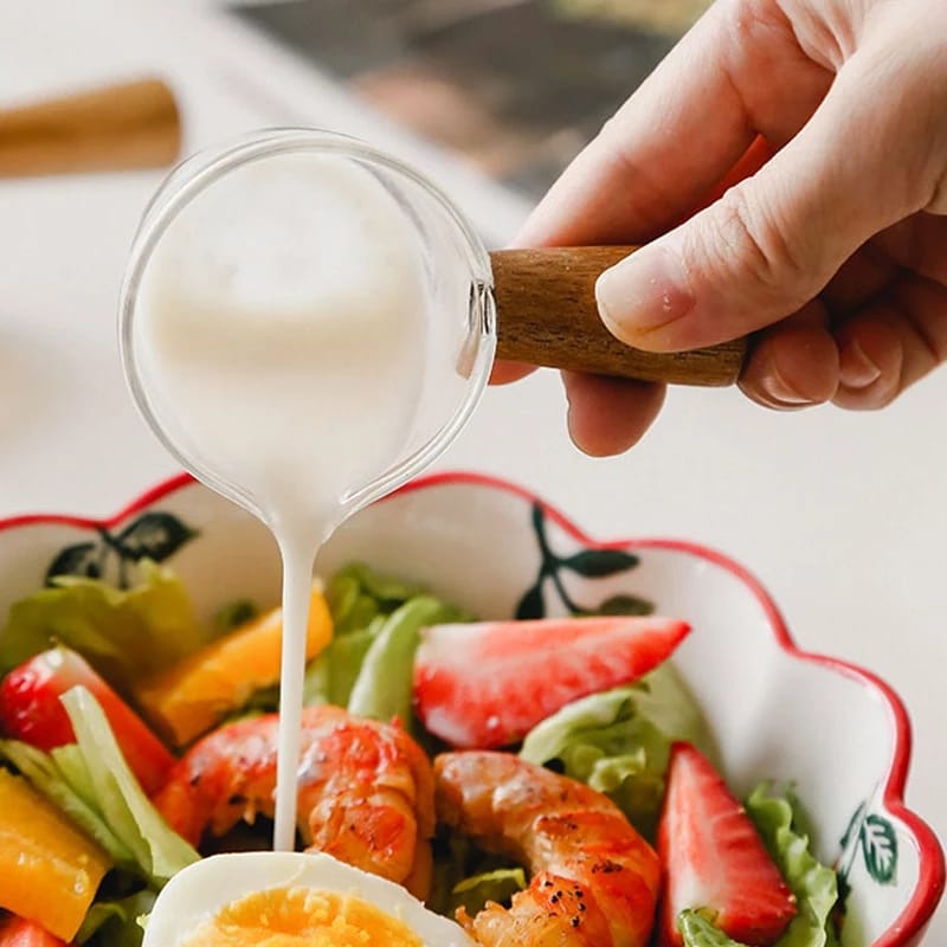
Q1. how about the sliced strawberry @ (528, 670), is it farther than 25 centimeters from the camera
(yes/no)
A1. yes

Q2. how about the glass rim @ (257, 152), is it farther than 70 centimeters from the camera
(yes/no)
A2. no

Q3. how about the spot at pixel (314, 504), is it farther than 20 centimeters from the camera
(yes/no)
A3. yes

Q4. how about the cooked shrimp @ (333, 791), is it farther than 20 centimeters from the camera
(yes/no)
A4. yes

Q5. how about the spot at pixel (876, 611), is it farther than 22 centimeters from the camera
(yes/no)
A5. yes

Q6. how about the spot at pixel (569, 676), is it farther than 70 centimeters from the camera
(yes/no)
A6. no

